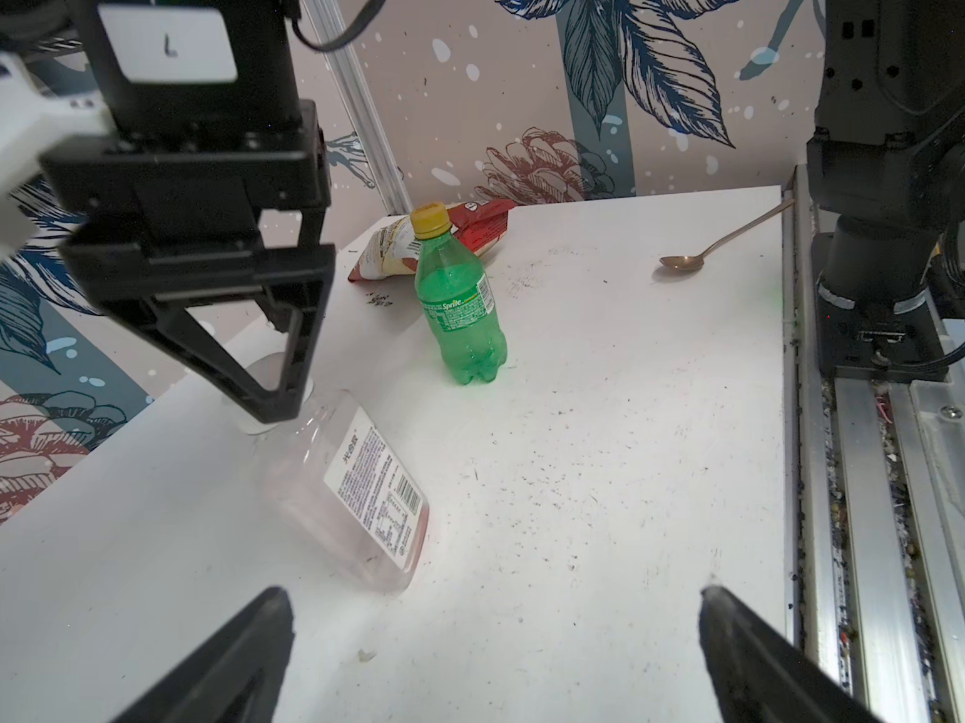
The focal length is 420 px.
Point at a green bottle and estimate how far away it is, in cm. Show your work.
Pixel: (460, 311)
Edges: (426, 207), (484, 382)
Apparent size = sqrt((484 - 426)^2 + (382 - 207)^2) = 184 px
Real size: about 15.9 cm
Depth = focal length * real size / apparent size = 420 * 15.9 / 184 = 36.3 cm
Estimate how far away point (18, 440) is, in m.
0.486
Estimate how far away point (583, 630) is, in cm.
23.8
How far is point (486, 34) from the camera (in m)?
0.633
